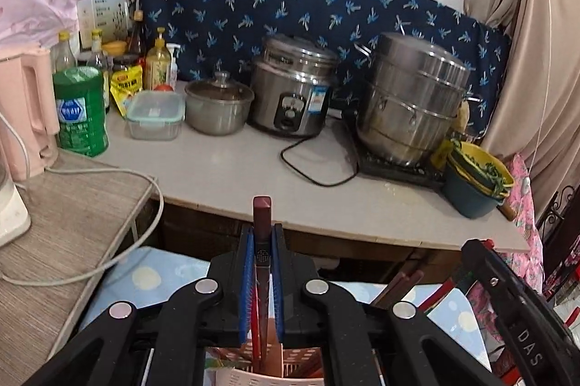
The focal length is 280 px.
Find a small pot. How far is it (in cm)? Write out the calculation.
Pixel: (216, 104)
Endpoints: (185, 103), (250, 103)
Span in pixels = 250 - 185 = 65 px
Actual span ≈ 17.3 cm
Depth = focal length × actual span / span in pixels = 280 × 17.3 / 65 = 74.5 cm
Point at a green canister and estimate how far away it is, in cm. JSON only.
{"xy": [79, 87], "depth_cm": 46.2}
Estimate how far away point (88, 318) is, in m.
0.303
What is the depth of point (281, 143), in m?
0.781
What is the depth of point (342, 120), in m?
1.011
